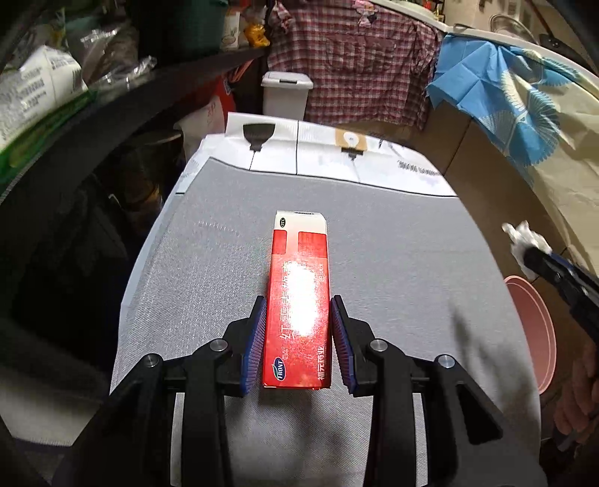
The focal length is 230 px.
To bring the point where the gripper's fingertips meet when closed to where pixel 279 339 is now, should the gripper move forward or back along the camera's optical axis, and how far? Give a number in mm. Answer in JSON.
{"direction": "back", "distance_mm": 24}

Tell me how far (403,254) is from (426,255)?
38 millimetres

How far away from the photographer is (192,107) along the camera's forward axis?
0.40 meters

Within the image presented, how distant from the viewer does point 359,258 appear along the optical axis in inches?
9.42

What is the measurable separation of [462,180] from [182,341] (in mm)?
964

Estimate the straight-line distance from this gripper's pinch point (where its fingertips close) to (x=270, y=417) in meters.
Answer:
0.09

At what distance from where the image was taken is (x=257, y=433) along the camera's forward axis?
0.396 feet

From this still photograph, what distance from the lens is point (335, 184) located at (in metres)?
0.32

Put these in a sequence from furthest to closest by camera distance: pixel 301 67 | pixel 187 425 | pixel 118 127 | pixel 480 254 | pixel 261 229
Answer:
pixel 301 67
pixel 480 254
pixel 261 229
pixel 118 127
pixel 187 425

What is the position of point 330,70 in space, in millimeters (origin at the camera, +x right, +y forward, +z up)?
(133, 810, 770)

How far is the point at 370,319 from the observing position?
0.640 feet

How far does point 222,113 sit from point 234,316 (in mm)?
588

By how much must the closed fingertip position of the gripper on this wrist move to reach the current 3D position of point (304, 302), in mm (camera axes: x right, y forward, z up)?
(3, -12, 4)

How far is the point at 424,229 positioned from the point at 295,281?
0.24 meters

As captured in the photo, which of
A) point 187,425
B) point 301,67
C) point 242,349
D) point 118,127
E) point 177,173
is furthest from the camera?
point 301,67

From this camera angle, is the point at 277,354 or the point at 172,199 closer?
the point at 277,354

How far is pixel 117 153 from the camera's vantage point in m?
0.30

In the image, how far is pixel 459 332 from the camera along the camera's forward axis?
192 mm

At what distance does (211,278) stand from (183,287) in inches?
1.08

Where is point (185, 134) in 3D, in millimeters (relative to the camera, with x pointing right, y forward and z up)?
(-221, 367, 211)

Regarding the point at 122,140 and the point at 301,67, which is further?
the point at 301,67

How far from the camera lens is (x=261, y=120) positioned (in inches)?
14.02

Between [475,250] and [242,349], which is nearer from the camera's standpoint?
[242,349]

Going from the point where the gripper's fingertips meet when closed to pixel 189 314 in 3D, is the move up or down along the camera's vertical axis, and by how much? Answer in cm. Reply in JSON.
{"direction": "down", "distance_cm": 2.3}

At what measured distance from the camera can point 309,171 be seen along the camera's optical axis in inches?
12.95

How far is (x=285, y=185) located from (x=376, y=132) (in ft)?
3.42

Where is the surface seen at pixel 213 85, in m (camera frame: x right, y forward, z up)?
(-0.242, 0.500, 0.444)
